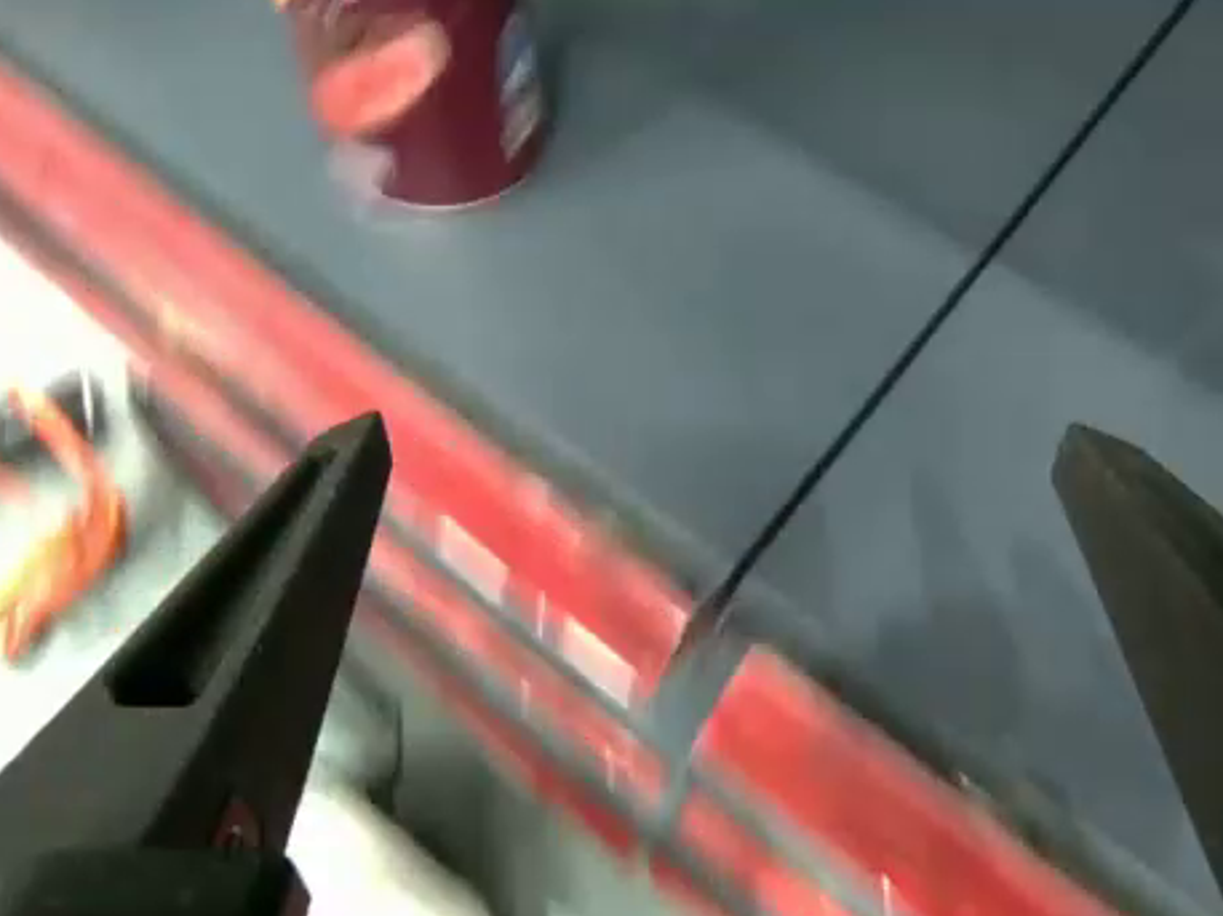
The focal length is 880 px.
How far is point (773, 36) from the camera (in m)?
0.30
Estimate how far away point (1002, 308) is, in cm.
25.7
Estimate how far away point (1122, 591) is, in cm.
10.9
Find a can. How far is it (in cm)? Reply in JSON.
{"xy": [417, 57], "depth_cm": 21.7}
